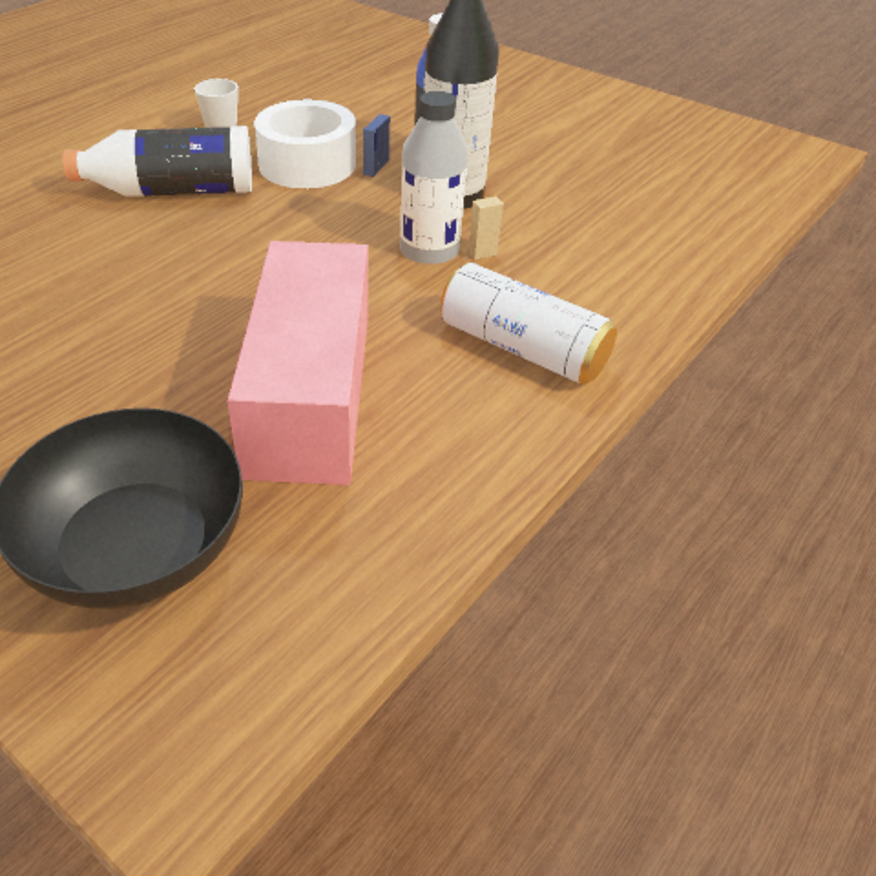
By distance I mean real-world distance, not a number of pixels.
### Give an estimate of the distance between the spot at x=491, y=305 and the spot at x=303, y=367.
18.2 cm

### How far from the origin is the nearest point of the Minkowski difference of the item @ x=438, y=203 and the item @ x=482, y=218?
0.9 cm

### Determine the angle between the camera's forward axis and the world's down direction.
46 degrees

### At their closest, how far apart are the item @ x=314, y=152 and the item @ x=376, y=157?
1.2 cm

